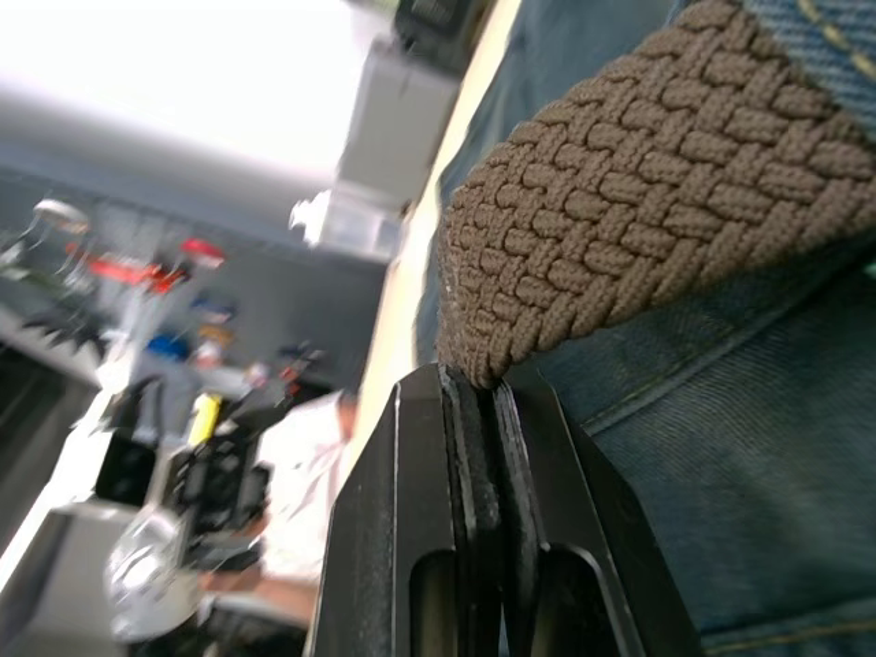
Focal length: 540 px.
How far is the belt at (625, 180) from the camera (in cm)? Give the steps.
Actual span ≈ 5.6 cm
Edges: (439, 258), (830, 96)
Apparent span = √((830 − 439)² + (258 − 96)²) = 423 px
Depth = focal length × actual span ÷ apparent span = 540 × 5.6 ÷ 423 = 7.1 cm
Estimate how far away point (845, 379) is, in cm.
10.0
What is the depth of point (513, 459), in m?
0.065
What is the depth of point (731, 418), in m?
0.124
